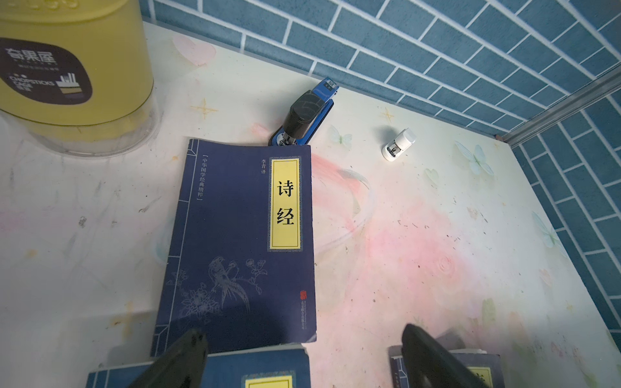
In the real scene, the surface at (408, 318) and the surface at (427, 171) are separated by twenty-five centimetres, point to point.
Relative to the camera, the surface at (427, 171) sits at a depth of thirty-nine centimetres.
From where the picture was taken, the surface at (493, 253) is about thirty-eight centimetres away.
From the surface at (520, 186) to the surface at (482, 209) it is twenty-two centimetres.
